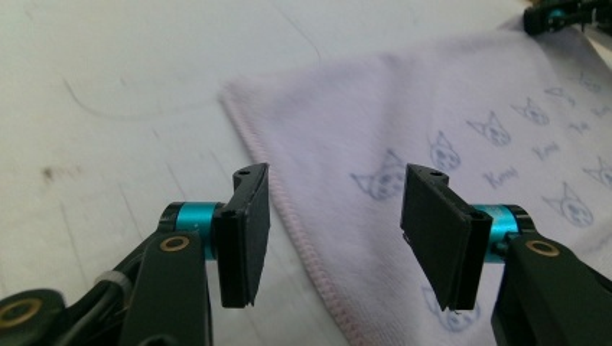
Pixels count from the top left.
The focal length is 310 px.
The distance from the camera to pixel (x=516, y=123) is 23.1 cm.
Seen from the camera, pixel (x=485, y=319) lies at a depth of 11.6 cm.
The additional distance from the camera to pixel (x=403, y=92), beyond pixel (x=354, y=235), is 7.4 cm.
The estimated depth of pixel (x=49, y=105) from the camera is 13.9 cm.
